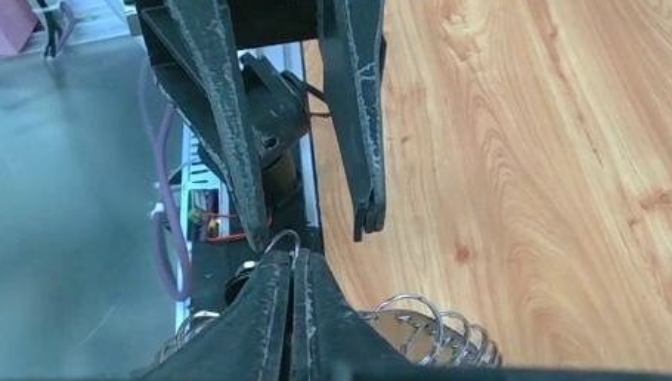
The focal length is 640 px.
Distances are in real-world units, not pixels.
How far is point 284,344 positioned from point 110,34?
0.74 meters

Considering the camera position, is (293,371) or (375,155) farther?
(375,155)

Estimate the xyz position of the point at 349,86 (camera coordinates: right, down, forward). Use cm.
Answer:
(0.3, -2.6, 15.8)

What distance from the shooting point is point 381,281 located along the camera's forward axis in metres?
0.53

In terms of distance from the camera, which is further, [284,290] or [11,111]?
[11,111]

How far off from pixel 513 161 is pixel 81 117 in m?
0.45

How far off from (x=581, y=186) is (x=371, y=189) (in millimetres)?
453

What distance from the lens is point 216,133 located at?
0.18 metres

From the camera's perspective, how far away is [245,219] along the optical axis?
15.5 centimetres

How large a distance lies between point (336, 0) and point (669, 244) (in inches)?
18.25

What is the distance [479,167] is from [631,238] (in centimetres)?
13.7

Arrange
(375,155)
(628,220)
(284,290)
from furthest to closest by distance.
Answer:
(628,220) → (375,155) → (284,290)

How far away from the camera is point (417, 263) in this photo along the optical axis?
1.770 feet

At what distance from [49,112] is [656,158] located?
0.61m

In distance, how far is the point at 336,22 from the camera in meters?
0.16

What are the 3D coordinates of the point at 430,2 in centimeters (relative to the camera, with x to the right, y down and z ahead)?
(10.4, -20.8, 71.1)

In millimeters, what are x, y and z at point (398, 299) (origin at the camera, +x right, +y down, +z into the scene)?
(49, 88, 518)

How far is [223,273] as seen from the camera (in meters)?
0.55

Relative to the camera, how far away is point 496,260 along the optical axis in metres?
0.53

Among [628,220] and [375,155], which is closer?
[375,155]

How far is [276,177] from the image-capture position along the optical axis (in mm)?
542

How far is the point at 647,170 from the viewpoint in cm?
56.3

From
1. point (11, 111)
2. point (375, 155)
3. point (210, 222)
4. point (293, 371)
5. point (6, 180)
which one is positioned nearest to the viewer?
point (293, 371)
